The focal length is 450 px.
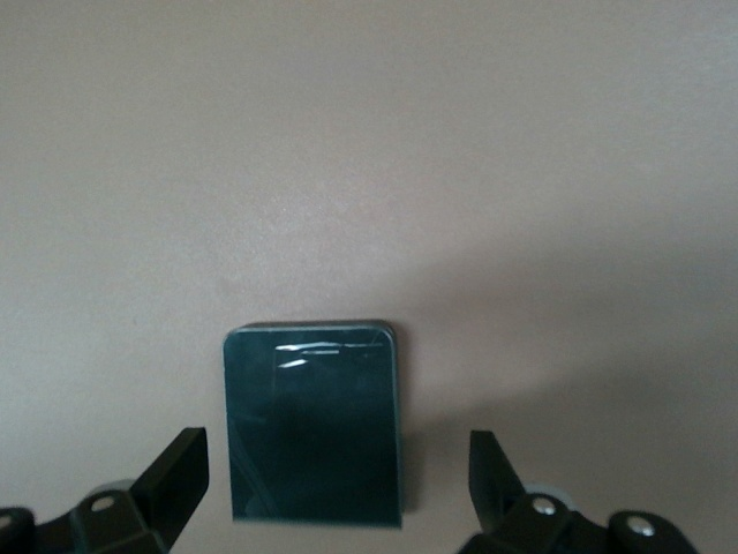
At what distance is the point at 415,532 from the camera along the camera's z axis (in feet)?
0.640

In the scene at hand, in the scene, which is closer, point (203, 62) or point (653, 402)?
point (653, 402)

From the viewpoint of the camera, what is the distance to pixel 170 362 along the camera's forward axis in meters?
0.212

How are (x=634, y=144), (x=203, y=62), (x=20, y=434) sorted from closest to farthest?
(x=634, y=144), (x=203, y=62), (x=20, y=434)

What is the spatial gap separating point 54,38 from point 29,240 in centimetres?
10.0

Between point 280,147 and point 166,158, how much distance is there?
0.057 metres

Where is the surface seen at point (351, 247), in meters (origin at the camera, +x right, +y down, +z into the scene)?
(-0.009, -0.014, 0.197)

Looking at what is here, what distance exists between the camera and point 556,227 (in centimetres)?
18.2

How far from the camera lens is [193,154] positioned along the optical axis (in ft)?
0.680

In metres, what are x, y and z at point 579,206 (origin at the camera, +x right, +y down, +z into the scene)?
(0.084, -0.030, 0.181)

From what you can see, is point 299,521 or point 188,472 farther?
point 299,521

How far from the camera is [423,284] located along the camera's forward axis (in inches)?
7.56

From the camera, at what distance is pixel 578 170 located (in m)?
0.180

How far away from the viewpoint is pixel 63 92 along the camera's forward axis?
0.217 meters

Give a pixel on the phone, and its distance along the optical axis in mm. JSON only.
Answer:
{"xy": [314, 421], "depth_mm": 188}

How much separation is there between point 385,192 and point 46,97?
17.7 centimetres

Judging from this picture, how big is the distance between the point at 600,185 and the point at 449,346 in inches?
3.55

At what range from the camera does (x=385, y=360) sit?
18.1 centimetres
